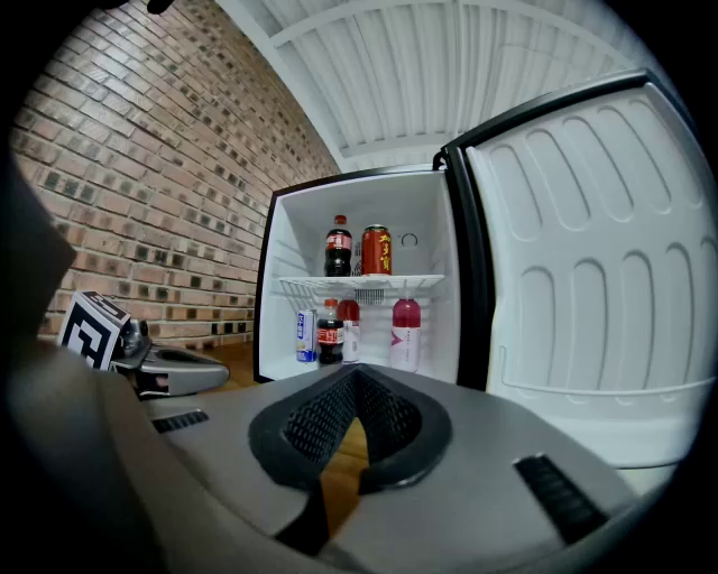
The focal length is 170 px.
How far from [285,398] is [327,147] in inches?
72.28

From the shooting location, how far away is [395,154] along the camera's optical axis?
1.609m

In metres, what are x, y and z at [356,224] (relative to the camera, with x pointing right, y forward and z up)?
(-0.008, 0.480, 0.174)

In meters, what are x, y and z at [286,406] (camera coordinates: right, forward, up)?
(-0.032, 0.062, -0.054)

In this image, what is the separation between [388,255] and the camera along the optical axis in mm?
347

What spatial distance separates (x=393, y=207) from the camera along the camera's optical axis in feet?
1.281

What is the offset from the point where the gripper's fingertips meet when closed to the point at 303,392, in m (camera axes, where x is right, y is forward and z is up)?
(-0.021, -0.033, -0.001)

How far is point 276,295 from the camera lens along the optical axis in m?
0.368

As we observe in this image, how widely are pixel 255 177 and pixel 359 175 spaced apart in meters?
0.722

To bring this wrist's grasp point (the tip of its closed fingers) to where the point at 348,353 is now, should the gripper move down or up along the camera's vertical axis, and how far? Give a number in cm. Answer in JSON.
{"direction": "down", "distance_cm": 12.0}

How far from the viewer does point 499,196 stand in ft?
0.539

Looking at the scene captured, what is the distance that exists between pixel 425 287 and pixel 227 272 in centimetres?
76.3

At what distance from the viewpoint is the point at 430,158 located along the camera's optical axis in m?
1.673

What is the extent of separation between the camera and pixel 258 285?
1.126 feet

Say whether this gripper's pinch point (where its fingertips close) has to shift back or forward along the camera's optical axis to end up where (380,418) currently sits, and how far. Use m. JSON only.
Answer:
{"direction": "back", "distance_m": 0.028}

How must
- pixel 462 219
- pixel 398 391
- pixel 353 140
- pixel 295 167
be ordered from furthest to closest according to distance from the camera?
pixel 353 140
pixel 295 167
pixel 462 219
pixel 398 391

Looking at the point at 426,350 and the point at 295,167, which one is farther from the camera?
the point at 295,167

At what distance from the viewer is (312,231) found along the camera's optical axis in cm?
50.4

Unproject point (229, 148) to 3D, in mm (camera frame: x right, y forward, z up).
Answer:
(-582, 525, 611)

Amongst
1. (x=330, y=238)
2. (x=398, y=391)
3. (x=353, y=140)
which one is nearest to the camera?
(x=398, y=391)

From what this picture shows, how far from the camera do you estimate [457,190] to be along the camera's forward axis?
0.214 metres

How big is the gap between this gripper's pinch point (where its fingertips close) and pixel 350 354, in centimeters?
32.5

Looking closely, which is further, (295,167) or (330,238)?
(295,167)

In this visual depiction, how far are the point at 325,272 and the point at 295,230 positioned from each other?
0.535 feet

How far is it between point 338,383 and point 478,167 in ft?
0.964

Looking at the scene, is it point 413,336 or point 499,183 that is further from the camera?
point 413,336

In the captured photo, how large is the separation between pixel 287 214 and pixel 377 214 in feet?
0.759
